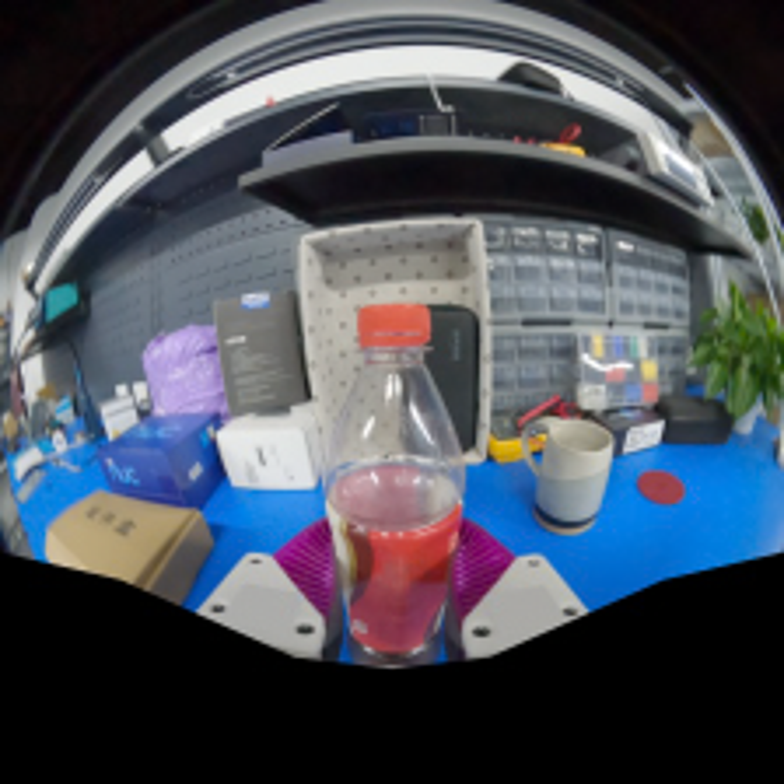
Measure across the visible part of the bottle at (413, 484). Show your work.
Real span ≈ 4.5 cm
Endpoints: (327, 484), (463, 484)
Span in the image = 463 - 327 = 136 px
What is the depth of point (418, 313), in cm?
9.1
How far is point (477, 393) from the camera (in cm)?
41.7
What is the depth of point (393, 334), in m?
0.09
